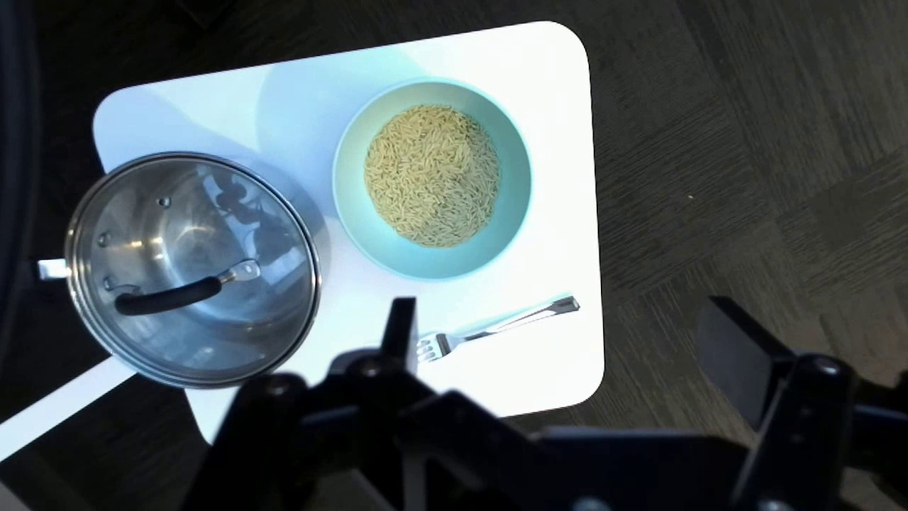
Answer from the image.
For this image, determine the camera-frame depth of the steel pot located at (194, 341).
39.2 centimetres

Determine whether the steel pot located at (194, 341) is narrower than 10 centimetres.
nope

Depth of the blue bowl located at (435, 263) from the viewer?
41.8 centimetres

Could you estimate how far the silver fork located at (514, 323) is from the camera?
48.9 centimetres

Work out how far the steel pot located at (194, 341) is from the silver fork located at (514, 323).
26.9 centimetres

